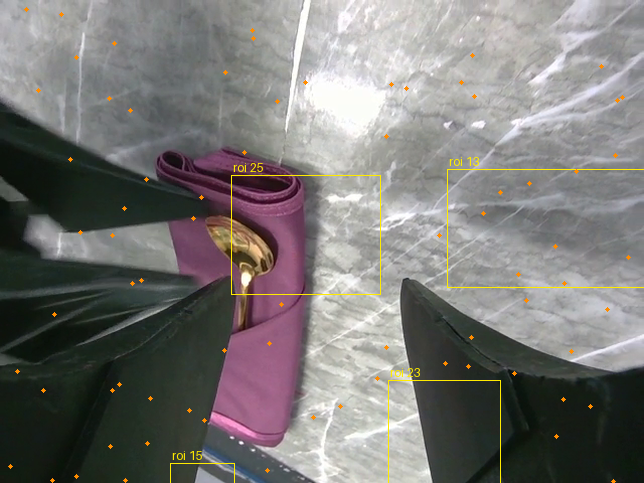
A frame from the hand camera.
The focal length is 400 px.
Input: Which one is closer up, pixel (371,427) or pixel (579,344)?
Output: pixel (579,344)
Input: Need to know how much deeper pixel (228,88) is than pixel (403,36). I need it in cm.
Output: 4.0
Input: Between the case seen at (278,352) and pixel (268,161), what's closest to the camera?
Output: pixel (268,161)
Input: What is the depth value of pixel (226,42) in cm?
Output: 17.4
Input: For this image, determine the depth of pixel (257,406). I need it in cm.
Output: 29.4
